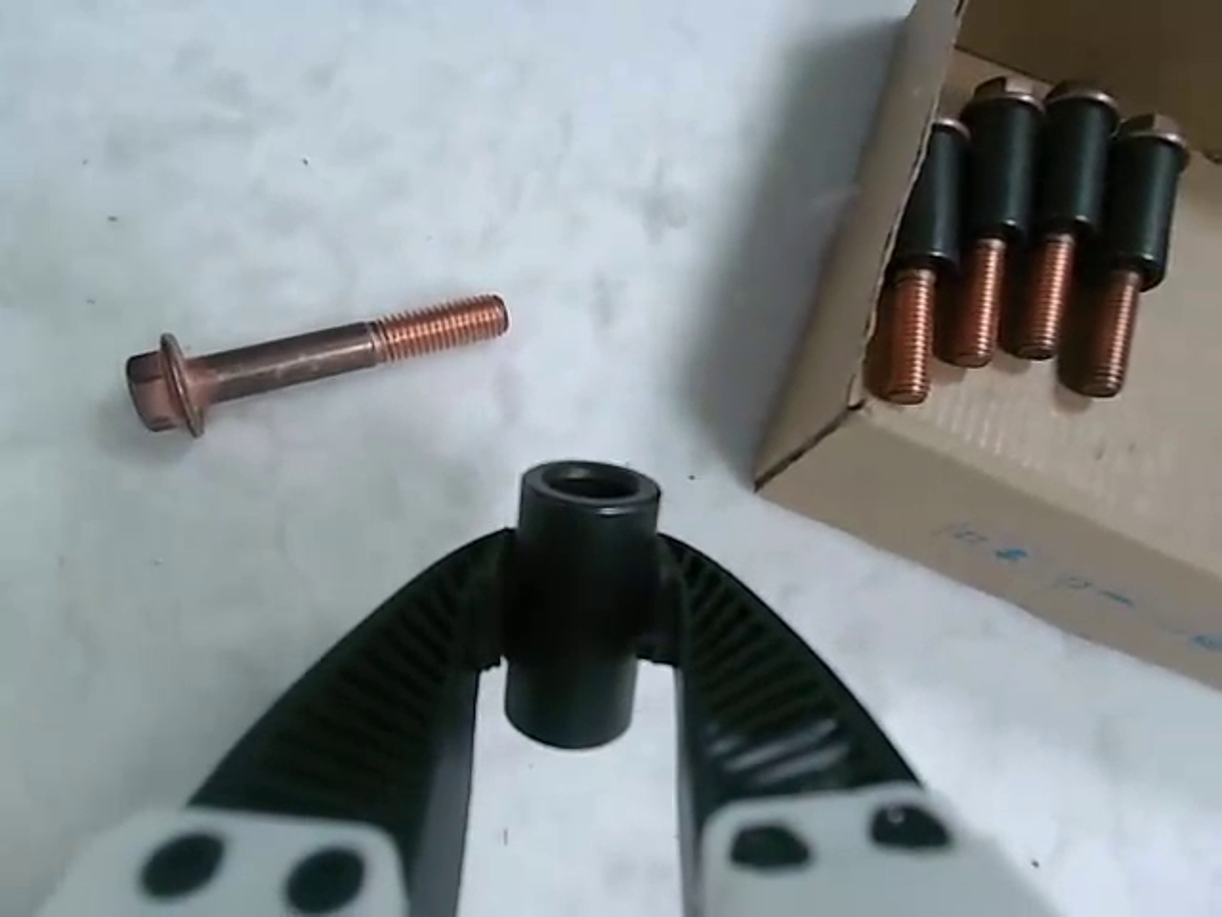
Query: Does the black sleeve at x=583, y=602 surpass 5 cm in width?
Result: no
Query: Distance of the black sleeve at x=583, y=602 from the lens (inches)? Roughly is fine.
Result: 5 in
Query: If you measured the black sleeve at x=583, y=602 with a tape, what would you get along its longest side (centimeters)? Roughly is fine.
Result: 4 cm
